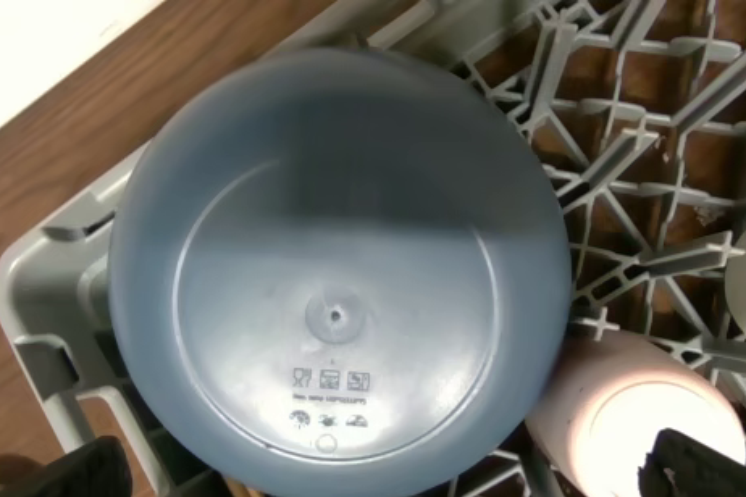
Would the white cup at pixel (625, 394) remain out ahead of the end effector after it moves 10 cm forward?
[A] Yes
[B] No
[B] No
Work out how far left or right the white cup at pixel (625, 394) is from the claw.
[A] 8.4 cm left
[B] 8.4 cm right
[B] 8.4 cm right
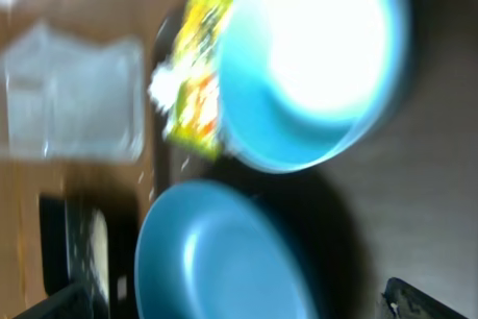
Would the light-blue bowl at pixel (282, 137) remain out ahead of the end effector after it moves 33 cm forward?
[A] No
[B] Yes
[A] No
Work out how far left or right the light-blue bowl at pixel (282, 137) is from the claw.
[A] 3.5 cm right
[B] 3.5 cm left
[A] 3.5 cm right
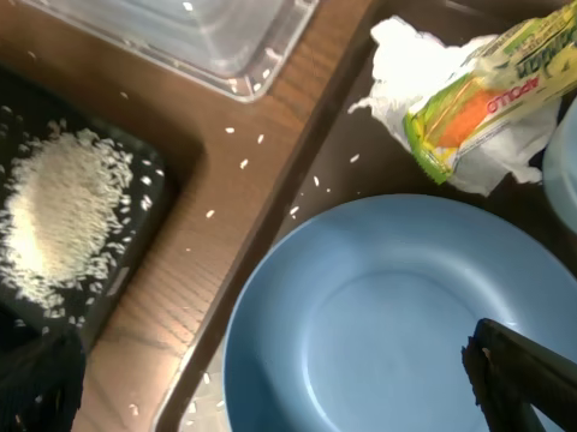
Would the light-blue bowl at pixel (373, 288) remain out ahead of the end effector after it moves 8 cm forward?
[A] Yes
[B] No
[A] Yes
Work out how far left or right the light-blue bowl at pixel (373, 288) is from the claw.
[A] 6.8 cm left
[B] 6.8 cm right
[B] 6.8 cm right
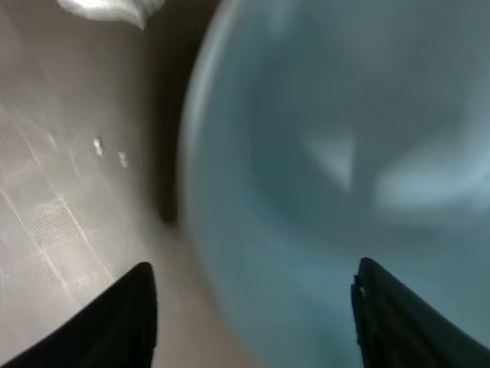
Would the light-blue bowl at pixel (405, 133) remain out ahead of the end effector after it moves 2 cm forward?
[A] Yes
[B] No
[A] Yes
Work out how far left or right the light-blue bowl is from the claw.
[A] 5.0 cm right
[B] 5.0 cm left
[A] 5.0 cm right
